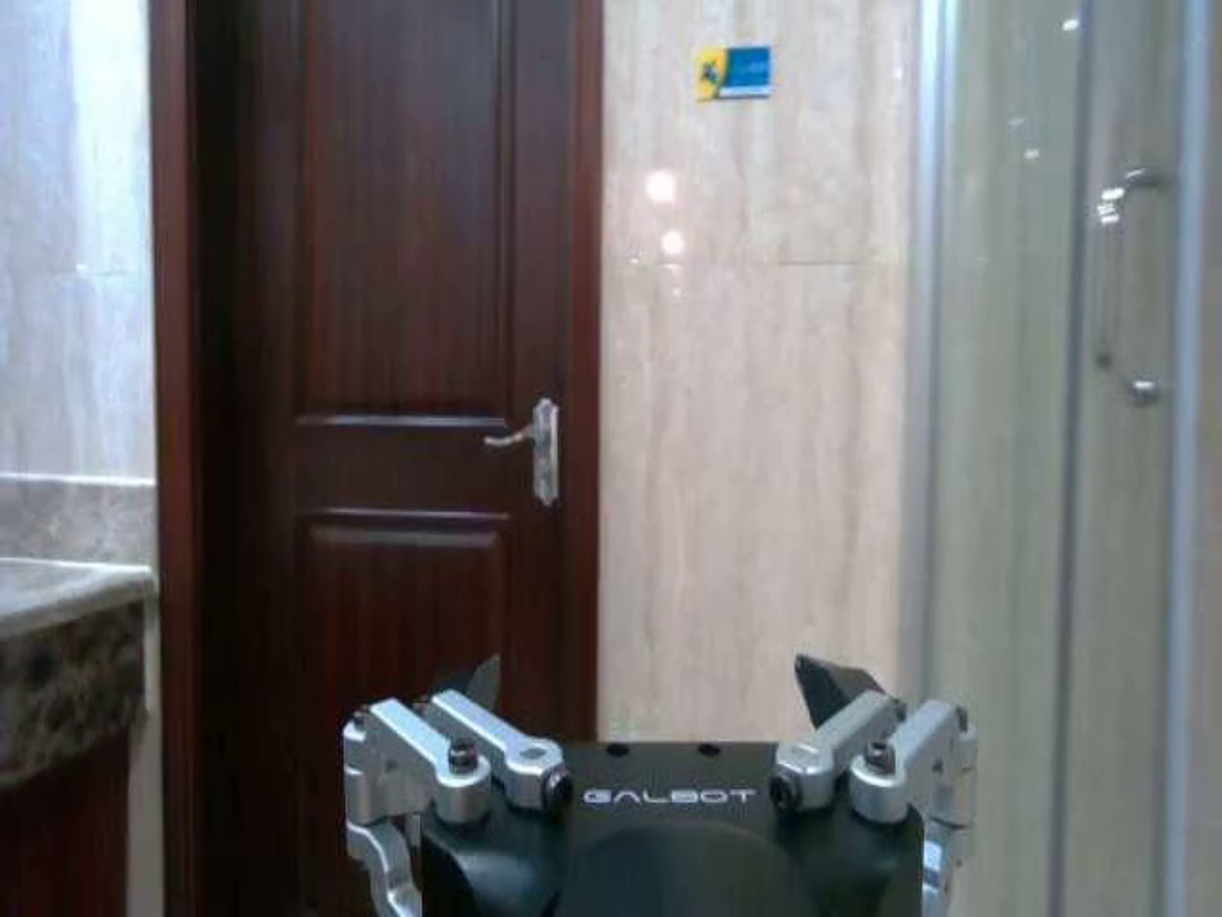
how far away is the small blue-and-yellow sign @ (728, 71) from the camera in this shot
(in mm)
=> Roughly 1055 mm.
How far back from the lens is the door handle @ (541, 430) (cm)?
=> About 117.6 cm from the camera.
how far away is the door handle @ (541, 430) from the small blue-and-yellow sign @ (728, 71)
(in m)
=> Estimated: 0.577 m.
